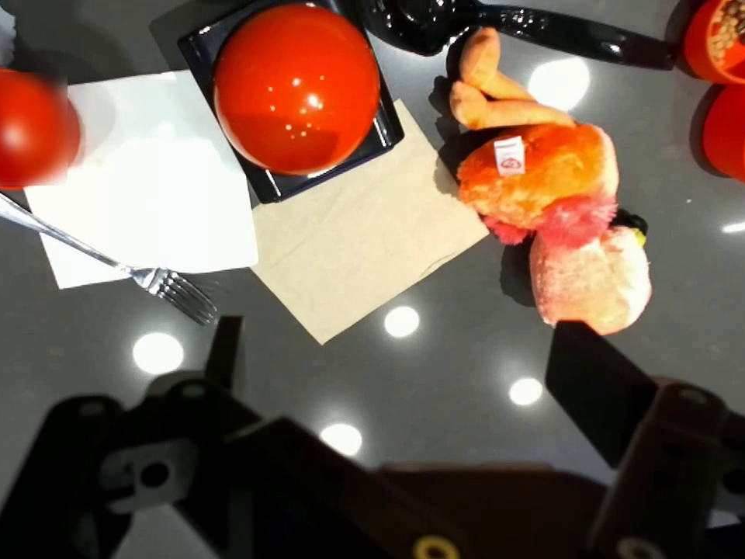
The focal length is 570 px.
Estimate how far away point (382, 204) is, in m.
0.428
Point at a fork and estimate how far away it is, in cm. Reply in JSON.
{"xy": [161, 282], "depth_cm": 45.2}
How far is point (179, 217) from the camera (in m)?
0.430
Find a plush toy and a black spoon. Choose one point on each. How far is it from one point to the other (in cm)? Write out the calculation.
Plush toy: pixel (552, 203), depth ≈ 36.2 cm
Black spoon: pixel (417, 24), depth ≈ 35.3 cm
Difference across the image ≈ 14.0 cm
Depth difference = 36.2 - 35.3 = 0.9 cm
Total distance = √(difference across the image² + depth difference²) = √(14.0² + 0.9²) = 14.0 cm
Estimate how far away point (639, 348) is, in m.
0.503
